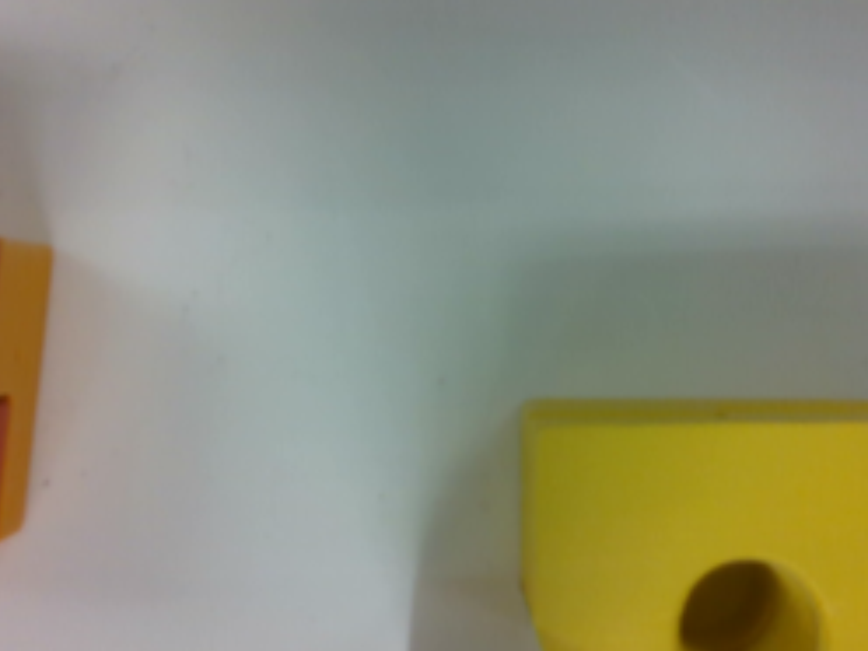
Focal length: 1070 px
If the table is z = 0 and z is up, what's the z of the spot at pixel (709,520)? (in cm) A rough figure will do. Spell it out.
Three centimetres.

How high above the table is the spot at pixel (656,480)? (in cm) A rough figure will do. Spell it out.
Three centimetres.

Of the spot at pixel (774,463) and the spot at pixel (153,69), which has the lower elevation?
The spot at pixel (153,69).

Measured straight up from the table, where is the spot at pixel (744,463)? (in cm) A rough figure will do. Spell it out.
Four centimetres.

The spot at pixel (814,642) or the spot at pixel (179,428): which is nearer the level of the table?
The spot at pixel (179,428).

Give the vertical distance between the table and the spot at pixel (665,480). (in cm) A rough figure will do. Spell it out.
Three centimetres.

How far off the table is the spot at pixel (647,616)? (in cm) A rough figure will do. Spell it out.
Three centimetres.

